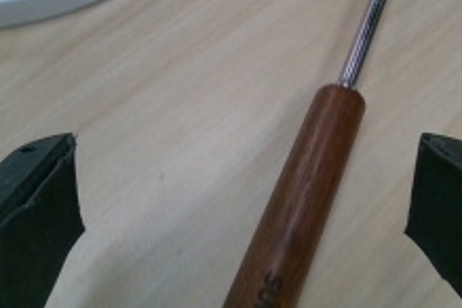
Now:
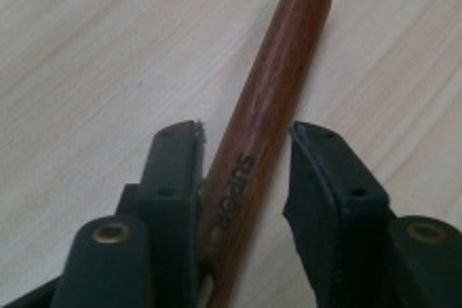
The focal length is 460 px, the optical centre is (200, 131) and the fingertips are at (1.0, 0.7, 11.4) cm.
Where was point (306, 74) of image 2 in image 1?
[338, 186]
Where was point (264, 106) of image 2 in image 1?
[294, 219]
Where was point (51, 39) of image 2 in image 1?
[73, 117]
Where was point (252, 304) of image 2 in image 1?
out of view
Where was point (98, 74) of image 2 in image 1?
[118, 161]
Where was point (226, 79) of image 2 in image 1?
[253, 178]
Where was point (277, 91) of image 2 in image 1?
[308, 204]
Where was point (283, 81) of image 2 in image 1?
[315, 193]
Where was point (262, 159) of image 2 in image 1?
[291, 281]
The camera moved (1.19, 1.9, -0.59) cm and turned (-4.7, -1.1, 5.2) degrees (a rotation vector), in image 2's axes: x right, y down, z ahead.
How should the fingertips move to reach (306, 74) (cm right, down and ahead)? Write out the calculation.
Same point in image 1: (338, 186)
Lens distortion: small
With the camera's turn undone = (338, 186) rotated by (4.7, 1.1, -5.2) degrees = (350, 135)
Shift in y = 135 - 74 = 61 px
Pixels from centre = 135 - 131 = 4 px
Depth = (focal length × move down - pixels from centre × move ahead) / shift = (460 × 1.9 - 4 × (-0.59)) / 61 = (874 - (-2.36)) / 61 = 876.36 / 61 = 14.4 cm
Right of the camera = (x - centre x) × depth / focal length = (306 - 200) × 14.4 / 460 = 3.3 cm
Down from the camera = (y - centre y) × depth / focal length = (74 - 131) × 14.4 / 460 = -1.8 cm
Offset = (right, down, depth) - fingertips = (3.3, -1.8, 14.4) - (1.0, 0.7, 11.4) = (2.3, -2.5, 3.0) cm
Would the fingertips close on that exact spot? no
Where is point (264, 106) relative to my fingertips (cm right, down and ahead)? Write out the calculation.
Same point in image 1: (294, 219)
Lens distortion: small
With the camera's turn undone = (294, 219) rotated by (4.7, 1.1, -5.2) degrees = (308, 172)
Shift in y = 172 - 106 = 66 px
Pixels from centre = 172 - 131 = 41 px
Depth = (focal length × move down - pixels from centre × move ahead) / shift = (460 × 1.9 - 41 × (-0.59)) / 66 = (874 - (-24.19)) / 66 = 898.19 / 66 = 13.6 cm
Right of the camera = (x - centre x) × depth / focal length = (264 - 200) × 13.6 / 460 = 1.9 cm
Down from the camera = (y - centre y) × depth / focal length = (106 - 131) × 13.6 / 460 = -0.7 cm
Offset = (right, down, depth) - fingertips = (1.9, -0.7, 13.6) - (1.0, 0.7, 11.4) = (0.9, -1.4, 2.2) cm
Would the fingertips close on that exact spot? no
